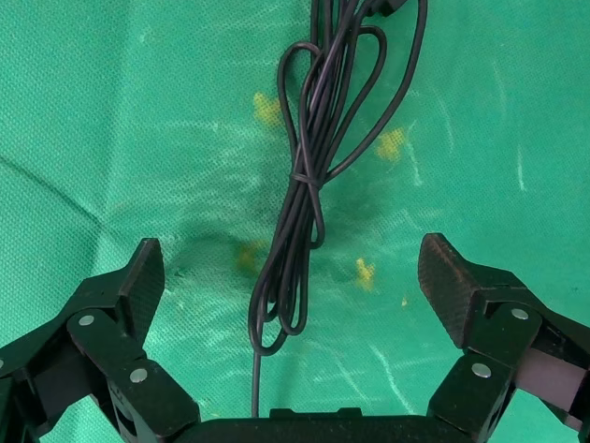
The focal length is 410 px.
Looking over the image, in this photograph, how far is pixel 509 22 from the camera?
187 mm

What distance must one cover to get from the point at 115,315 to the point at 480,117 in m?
0.173

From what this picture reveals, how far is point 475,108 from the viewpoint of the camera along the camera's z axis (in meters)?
0.190

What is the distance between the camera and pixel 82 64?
13.8 centimetres

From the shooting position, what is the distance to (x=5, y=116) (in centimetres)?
13.3

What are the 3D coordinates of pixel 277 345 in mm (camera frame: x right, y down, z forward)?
(-8, 52, 171)

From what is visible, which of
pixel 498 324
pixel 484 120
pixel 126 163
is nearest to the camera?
pixel 498 324

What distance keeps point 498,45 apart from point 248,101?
116 millimetres

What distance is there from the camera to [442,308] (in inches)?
5.39

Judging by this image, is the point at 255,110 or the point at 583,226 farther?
the point at 583,226

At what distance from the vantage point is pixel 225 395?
17.6cm

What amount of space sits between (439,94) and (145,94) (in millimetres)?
124

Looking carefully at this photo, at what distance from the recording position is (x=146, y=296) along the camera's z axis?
0.123m

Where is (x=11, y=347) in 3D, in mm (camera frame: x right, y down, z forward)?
(-65, 29, 88)

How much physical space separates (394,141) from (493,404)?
12.5cm

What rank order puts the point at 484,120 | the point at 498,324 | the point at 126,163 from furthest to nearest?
the point at 484,120 → the point at 126,163 → the point at 498,324

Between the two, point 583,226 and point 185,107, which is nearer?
point 185,107

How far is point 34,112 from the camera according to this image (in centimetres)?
13.6

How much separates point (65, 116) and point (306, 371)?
0.145 meters

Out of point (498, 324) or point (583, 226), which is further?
point (583, 226)

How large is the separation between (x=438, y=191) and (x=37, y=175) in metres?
0.166

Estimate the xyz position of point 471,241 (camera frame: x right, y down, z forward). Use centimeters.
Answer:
(8.4, 0.9, 20.1)

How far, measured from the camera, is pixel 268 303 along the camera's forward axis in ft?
0.550
